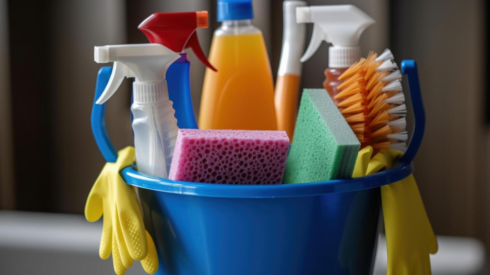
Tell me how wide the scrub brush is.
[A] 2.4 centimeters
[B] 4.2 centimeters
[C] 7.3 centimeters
[C] 7.3 centimeters
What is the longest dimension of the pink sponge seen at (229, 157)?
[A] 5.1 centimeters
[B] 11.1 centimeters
[B] 11.1 centimeters
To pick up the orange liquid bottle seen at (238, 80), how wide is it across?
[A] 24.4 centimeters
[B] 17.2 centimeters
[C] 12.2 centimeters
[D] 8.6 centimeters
[D] 8.6 centimeters
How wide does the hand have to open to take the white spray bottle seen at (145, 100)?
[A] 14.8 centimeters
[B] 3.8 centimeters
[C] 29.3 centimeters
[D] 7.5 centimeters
[D] 7.5 centimeters
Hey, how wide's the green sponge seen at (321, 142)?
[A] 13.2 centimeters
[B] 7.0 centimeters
[B] 7.0 centimeters
